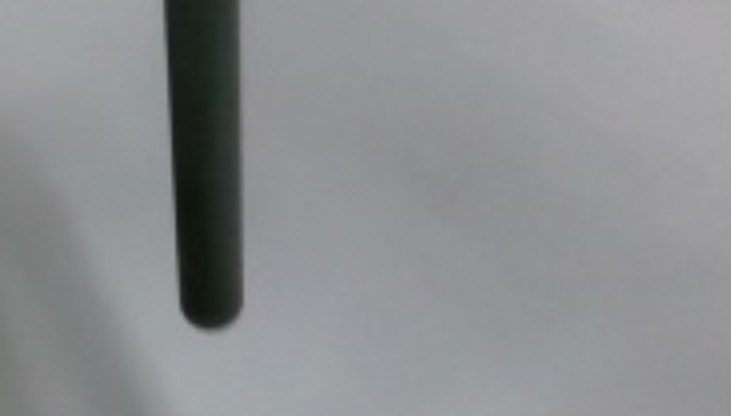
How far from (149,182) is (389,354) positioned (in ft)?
0.40

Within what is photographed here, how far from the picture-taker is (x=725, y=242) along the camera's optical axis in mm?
268

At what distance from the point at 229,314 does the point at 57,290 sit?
130mm

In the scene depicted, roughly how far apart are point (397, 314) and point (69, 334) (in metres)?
0.10

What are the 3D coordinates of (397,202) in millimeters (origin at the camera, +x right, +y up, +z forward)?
(10, 2, 292)

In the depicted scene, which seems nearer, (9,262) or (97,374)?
(97,374)

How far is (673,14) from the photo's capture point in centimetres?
38.2

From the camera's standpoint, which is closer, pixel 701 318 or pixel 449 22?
pixel 701 318

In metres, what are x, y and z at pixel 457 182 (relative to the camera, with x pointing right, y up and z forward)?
(0.030, 0.008, 0.299)

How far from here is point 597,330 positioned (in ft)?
0.79

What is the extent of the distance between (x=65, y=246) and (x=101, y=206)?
0.02m

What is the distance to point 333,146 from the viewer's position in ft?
1.05

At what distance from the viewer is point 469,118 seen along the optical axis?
0.33m

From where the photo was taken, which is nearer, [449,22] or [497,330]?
[497,330]

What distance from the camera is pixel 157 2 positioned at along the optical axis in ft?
1.42

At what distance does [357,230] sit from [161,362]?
0.08m

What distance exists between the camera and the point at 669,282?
0.26m

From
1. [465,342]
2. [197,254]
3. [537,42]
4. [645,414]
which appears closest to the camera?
[197,254]

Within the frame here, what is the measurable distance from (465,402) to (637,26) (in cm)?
21.3

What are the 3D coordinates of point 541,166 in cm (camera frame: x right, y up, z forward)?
(5.8, 1.4, 30.3)

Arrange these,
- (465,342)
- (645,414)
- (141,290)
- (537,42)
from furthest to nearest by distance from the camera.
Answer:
(537,42)
(141,290)
(465,342)
(645,414)

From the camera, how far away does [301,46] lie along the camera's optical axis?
0.38m

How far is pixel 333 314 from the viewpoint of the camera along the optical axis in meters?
0.25
